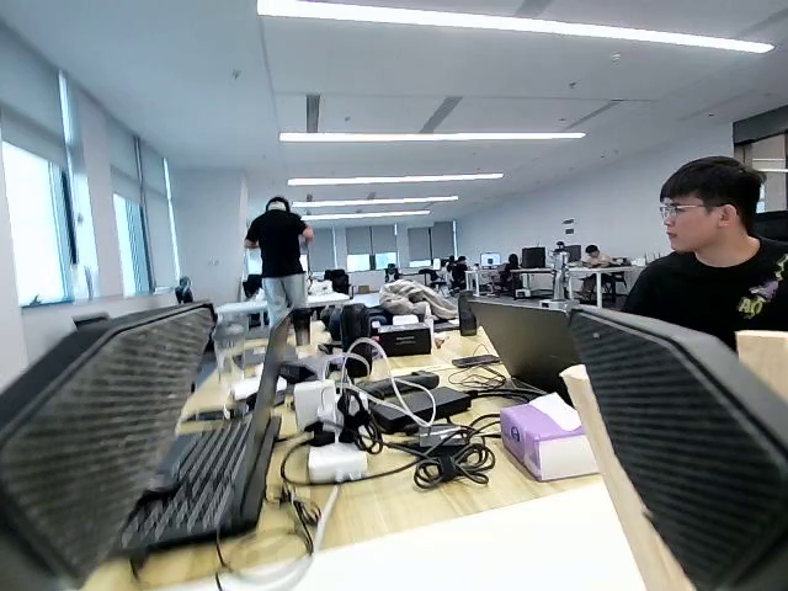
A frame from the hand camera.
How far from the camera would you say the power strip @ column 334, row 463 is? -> Roughly 22.6 in
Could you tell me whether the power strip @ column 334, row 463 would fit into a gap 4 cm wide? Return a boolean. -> False
